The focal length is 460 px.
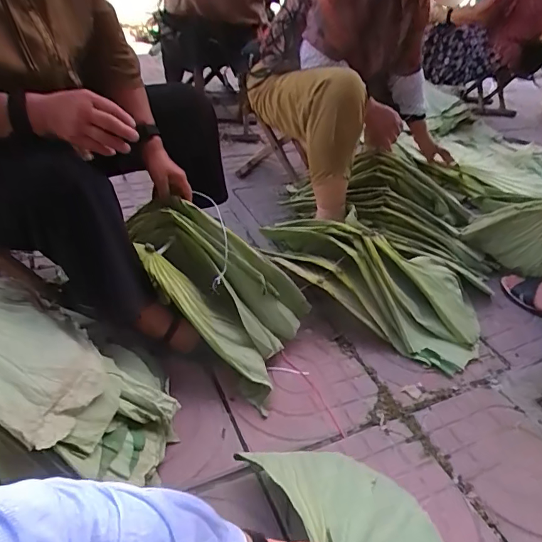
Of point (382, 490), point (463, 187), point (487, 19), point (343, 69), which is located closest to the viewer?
point (382, 490)

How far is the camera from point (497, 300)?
3.825 ft

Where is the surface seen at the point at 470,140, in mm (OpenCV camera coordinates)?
(889, -581, 2061)

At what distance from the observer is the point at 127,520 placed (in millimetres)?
338

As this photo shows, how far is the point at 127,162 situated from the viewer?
36.30 inches

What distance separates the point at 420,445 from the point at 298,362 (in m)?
0.27

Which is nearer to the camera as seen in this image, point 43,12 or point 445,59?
point 43,12

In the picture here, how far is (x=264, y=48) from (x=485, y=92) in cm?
162.9

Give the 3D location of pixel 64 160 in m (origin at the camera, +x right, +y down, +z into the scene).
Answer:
(-0.308, -0.165, 0.689)

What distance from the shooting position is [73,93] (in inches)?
25.67

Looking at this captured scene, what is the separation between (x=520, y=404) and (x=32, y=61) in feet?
3.52

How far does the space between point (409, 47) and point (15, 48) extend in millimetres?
1010

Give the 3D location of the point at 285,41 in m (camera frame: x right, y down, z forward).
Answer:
(0.037, -0.597, 1.202)

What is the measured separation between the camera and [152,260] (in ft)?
2.65

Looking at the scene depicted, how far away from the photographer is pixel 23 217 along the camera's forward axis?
0.76 metres

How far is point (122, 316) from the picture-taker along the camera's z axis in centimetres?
99.8

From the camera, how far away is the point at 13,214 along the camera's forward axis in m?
0.76

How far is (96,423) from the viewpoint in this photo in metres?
0.64

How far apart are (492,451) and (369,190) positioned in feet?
2.31

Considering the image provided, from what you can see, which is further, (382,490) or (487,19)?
(487,19)

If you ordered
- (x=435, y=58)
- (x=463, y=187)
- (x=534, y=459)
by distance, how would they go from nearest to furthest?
(x=534, y=459) → (x=463, y=187) → (x=435, y=58)

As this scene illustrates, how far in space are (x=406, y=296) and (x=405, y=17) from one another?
738mm

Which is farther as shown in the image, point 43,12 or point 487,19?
point 487,19
